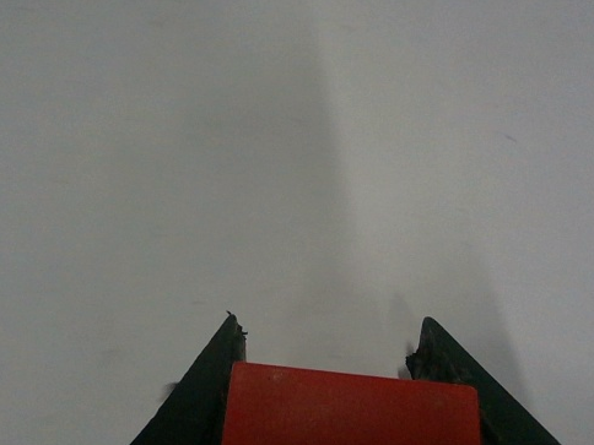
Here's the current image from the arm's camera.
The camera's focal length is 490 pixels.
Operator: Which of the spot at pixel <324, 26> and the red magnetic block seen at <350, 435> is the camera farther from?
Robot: spot at pixel <324, 26>
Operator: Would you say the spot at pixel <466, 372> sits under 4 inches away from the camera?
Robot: Yes
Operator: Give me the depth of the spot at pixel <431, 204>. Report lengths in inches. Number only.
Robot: 5.2
